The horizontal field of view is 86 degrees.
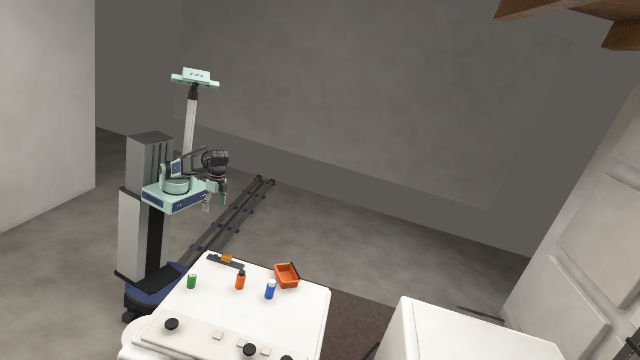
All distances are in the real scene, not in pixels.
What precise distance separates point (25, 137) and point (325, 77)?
4093 mm

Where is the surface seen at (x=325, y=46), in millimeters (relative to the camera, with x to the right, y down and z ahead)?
(89, -2163, 5532)

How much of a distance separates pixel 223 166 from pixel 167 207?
0.77 metres

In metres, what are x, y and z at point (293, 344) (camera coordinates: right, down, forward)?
(-0.111, 0.689, 1.431)

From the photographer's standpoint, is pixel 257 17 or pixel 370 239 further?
pixel 257 17

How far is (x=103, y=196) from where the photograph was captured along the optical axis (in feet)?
11.65

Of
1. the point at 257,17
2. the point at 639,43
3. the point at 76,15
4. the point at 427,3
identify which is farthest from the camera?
the point at 257,17

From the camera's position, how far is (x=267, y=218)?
3.97 meters

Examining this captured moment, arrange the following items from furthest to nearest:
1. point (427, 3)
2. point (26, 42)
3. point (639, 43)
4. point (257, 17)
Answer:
point (257, 17) > point (427, 3) > point (26, 42) > point (639, 43)

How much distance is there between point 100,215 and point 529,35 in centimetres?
601.6

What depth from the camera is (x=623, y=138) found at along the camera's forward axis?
96.34 inches

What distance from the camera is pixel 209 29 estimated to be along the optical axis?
572.0 cm

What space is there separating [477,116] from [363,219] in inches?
106.61

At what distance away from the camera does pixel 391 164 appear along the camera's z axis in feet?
19.86

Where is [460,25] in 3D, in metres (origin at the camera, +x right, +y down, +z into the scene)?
(2.112, -2.322, 5.132)

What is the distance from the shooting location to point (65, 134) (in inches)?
121.17

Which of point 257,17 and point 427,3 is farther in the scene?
point 257,17

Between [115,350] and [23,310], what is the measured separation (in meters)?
0.69

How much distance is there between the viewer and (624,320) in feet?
6.88

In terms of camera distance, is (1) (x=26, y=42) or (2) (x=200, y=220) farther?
(2) (x=200, y=220)

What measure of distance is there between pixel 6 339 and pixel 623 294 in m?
3.71

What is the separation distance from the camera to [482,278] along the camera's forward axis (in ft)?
12.99

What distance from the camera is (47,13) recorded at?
2.59m
